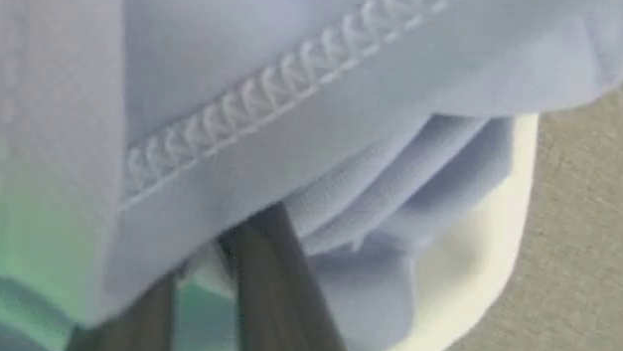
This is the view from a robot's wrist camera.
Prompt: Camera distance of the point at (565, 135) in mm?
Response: 159 mm

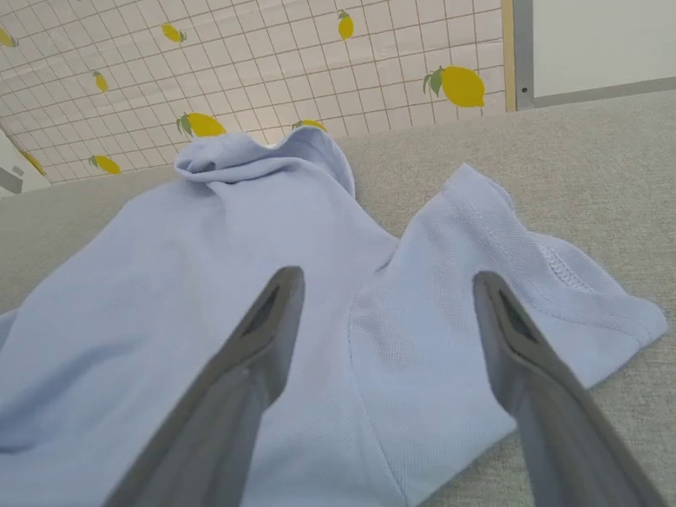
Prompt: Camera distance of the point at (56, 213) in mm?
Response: 457 mm

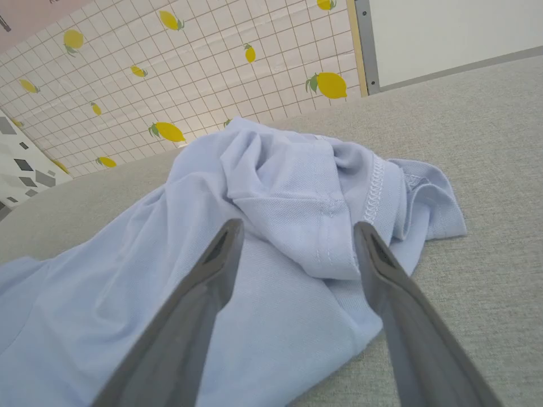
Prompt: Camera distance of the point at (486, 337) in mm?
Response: 129 mm

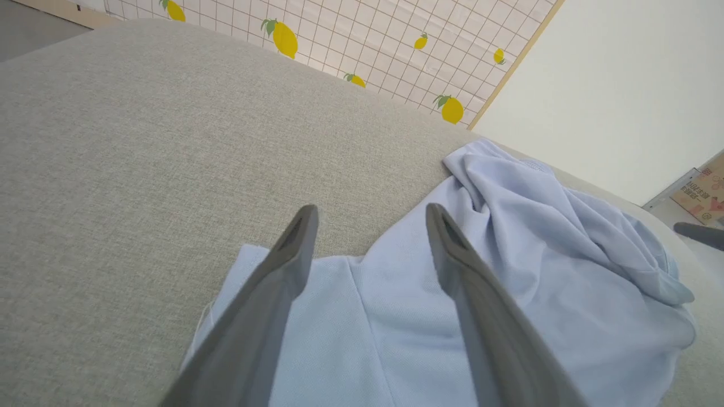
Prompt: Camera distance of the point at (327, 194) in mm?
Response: 233 mm

